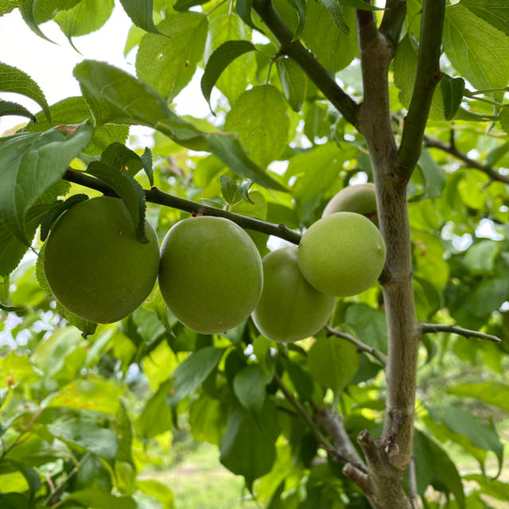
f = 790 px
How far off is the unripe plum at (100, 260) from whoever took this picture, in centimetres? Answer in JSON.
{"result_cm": 28.2}
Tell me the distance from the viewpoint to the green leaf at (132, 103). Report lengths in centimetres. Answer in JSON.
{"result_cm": 23.8}
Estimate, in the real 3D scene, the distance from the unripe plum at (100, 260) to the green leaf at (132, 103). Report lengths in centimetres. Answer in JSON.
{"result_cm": 6.7}
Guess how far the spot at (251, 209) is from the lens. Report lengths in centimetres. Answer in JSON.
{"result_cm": 37.8}
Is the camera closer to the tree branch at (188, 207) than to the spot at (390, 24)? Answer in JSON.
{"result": true}
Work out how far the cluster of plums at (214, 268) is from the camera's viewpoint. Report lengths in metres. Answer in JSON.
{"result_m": 0.302}
